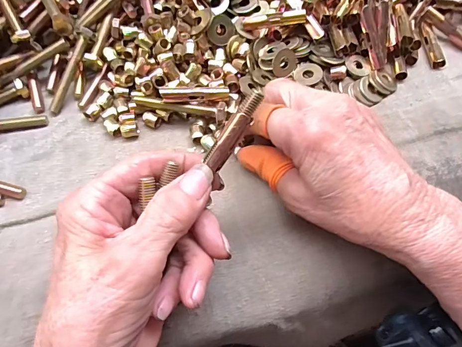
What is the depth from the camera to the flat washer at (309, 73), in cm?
27.1
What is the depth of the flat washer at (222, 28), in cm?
27.0
